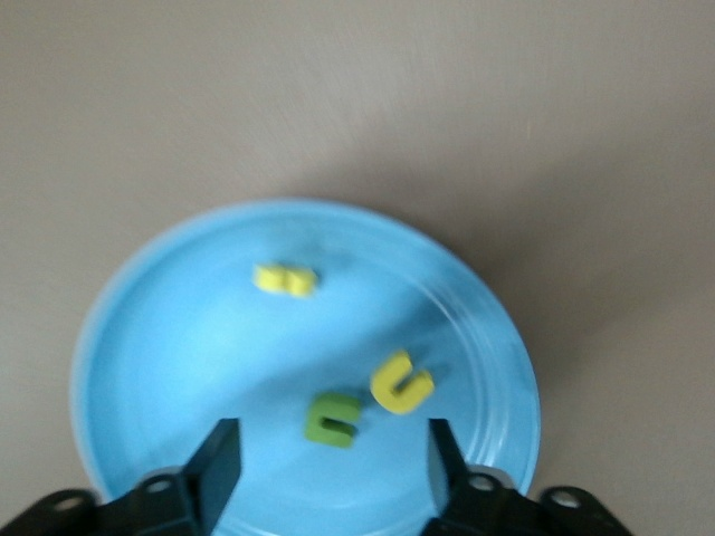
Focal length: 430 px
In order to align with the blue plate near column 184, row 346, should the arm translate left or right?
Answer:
Left
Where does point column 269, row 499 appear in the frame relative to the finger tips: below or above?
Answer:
Below
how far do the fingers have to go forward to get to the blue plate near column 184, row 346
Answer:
38mm
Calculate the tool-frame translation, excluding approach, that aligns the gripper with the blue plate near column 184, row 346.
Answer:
71mm to the left / 25mm up
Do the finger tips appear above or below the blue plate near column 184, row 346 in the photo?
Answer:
Below
